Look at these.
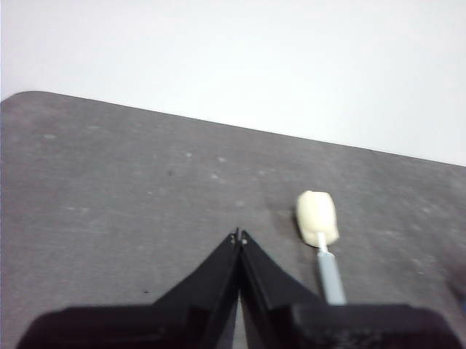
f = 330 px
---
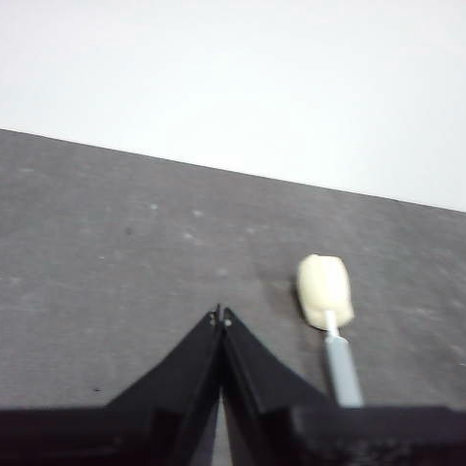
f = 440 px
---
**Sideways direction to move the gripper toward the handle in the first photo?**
Right

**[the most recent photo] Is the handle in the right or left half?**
Right

